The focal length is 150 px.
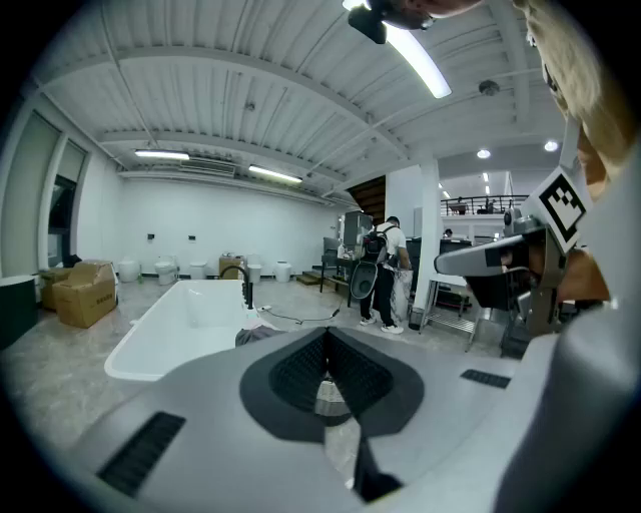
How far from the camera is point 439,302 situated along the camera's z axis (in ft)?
6.41

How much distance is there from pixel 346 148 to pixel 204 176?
3229 mm

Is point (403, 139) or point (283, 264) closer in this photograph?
point (403, 139)

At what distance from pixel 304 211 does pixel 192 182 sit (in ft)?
10.88

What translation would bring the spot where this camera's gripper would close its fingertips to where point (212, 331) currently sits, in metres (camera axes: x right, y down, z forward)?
(-1.175, 0.735, 1.155)

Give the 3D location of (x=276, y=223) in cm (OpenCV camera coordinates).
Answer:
(-141.5, -93.2, 428.6)

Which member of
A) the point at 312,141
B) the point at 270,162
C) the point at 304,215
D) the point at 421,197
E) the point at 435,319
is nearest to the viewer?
the point at 435,319

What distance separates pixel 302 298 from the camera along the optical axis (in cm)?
294.3

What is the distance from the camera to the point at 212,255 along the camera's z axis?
341.4cm

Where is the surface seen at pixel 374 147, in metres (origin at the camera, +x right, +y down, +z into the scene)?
(0.872, -1.920, 2.290)

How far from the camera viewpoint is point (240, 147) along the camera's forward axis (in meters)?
2.20

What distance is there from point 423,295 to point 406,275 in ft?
1.40

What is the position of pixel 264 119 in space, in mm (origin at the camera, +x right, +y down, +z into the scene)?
(-899, -2035, 1720)

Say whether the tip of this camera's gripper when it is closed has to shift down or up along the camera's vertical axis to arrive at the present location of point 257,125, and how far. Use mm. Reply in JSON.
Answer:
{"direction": "up", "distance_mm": 2112}

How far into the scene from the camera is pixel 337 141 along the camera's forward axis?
2.26 meters

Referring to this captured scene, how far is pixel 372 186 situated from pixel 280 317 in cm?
349.5

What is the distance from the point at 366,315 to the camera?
2.04 meters

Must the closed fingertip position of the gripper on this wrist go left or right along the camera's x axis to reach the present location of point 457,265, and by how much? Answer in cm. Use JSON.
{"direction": "right", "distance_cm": 13.5}

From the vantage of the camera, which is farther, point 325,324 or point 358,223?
point 358,223

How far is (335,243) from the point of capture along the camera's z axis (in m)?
5.26

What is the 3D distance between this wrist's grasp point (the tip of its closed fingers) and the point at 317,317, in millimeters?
2241

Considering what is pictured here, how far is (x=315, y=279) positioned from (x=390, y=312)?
8.493ft

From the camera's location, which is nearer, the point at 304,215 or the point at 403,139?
the point at 403,139

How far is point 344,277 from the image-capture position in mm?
3372

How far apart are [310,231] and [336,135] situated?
3.13 m

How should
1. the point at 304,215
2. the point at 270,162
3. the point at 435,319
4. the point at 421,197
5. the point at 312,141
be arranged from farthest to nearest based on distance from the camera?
the point at 304,215, the point at 421,197, the point at 270,162, the point at 312,141, the point at 435,319

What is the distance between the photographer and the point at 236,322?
1.48 m
